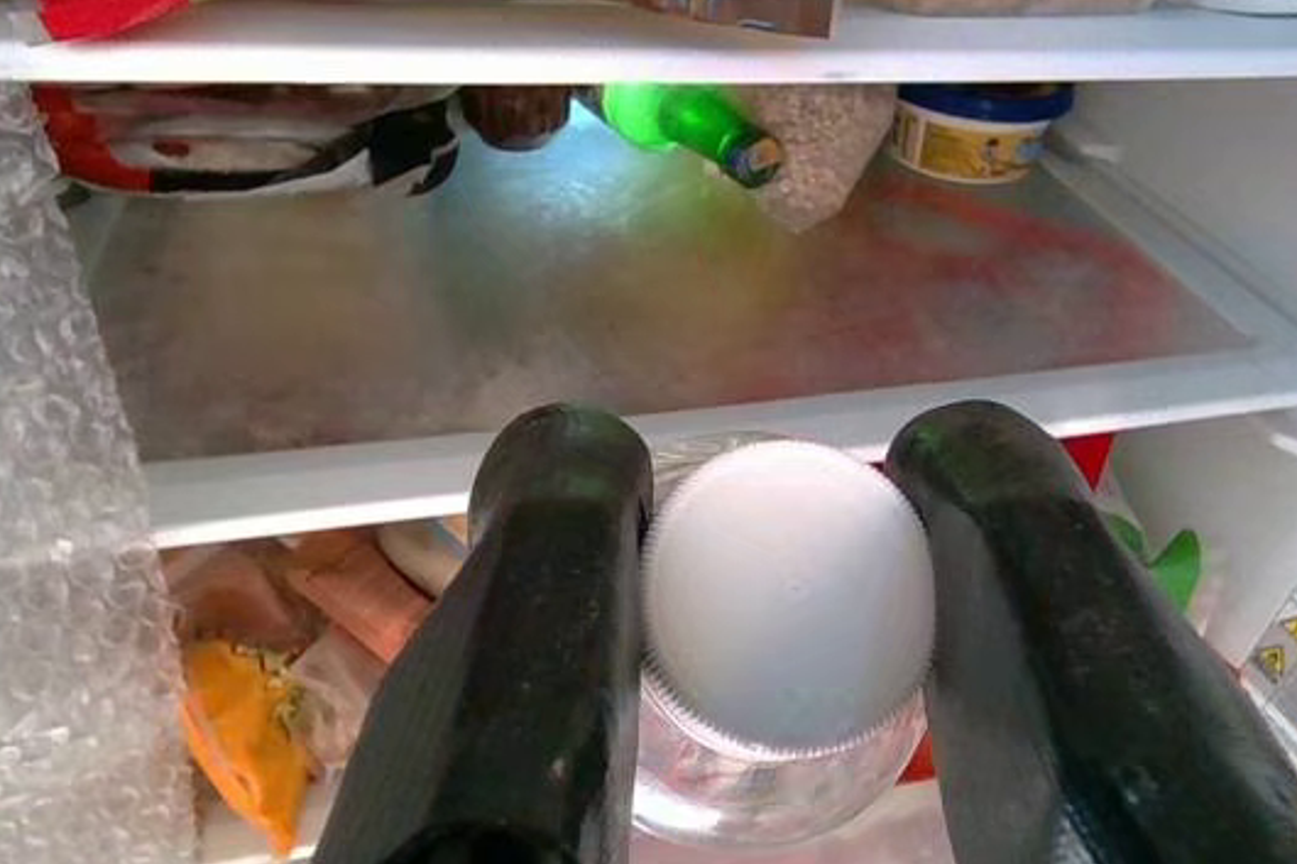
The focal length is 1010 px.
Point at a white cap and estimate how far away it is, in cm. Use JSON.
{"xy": [786, 561], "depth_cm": 8.6}
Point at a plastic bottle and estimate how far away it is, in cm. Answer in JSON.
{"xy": [657, 118], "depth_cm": 55.7}
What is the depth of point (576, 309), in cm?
43.0
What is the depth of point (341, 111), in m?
0.481
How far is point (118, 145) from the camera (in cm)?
45.7
